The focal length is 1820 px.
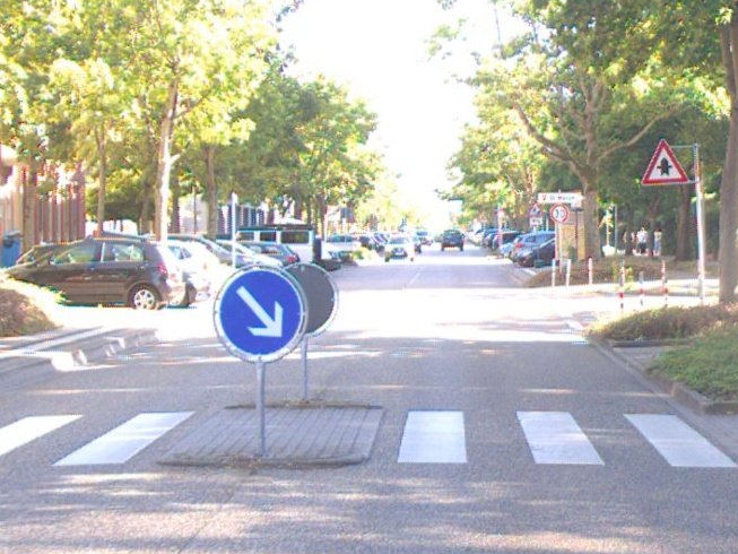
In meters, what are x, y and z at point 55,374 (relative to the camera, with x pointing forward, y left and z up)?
(23.89, 3.95, -1.18)

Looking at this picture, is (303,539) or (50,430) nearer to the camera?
(303,539)

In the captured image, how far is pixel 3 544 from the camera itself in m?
9.76

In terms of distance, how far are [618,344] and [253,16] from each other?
907 inches

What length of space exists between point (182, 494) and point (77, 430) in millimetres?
4556

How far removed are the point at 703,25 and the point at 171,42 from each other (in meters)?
21.9

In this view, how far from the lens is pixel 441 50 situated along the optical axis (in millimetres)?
55086

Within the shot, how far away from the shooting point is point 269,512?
10.7 m

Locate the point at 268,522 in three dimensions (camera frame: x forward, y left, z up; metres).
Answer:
(10.25, 0.55, -1.29)

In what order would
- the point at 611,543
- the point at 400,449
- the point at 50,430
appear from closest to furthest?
1. the point at 611,543
2. the point at 400,449
3. the point at 50,430

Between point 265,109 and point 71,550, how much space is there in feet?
163

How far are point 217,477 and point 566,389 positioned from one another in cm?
772

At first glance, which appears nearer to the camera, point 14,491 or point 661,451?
point 14,491

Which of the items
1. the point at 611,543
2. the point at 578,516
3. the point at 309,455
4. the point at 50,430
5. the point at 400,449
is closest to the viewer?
the point at 611,543

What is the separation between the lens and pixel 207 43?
153 ft

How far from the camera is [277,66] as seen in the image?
187ft

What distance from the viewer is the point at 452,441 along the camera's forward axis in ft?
47.4

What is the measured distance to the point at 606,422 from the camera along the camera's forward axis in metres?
16.0

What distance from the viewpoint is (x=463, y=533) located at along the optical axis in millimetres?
10056

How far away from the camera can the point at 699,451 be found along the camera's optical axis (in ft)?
45.5

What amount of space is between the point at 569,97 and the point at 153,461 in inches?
1842

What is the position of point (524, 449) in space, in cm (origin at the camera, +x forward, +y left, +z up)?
(1388, -118, -125)

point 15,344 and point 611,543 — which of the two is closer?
point 611,543
